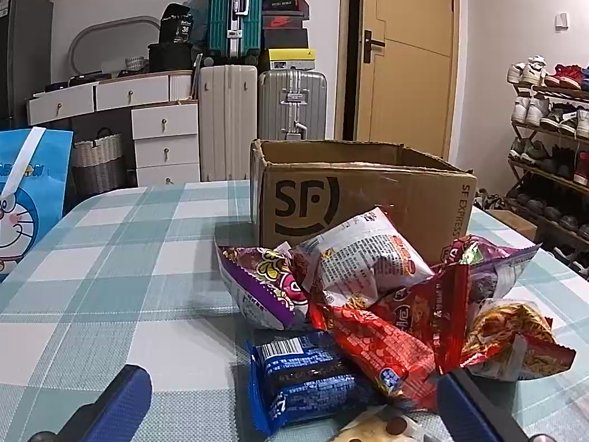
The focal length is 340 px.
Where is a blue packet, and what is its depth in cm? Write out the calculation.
Position in the image: (302, 379)
Edges: (248, 392), (350, 362)
Span in pixels = √((350 − 248)² + (392 − 362)²) = 106 px
Real span ≈ 6.7 cm
Distance from the camera = focal length × real span / span in pixels = 340 × 6.7 / 106 = 21.5 cm
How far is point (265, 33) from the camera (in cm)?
199.7
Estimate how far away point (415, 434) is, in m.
0.171
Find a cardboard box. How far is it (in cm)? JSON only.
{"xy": [512, 218], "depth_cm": 185.1}
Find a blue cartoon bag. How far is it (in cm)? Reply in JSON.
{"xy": [4, 188], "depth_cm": 46.4}
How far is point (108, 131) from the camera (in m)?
2.030
